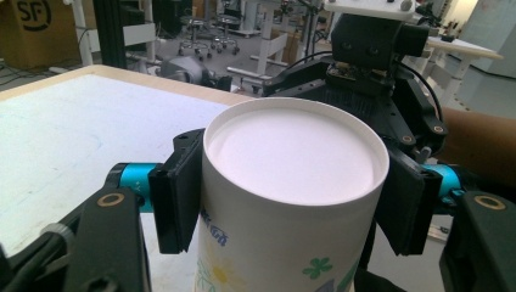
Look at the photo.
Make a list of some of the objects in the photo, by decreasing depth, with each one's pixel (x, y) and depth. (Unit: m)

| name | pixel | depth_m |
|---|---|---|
| brown cardboard box | [290, 50] | 3.317 |
| brown cardboard box | [35, 34] | 1.972 |

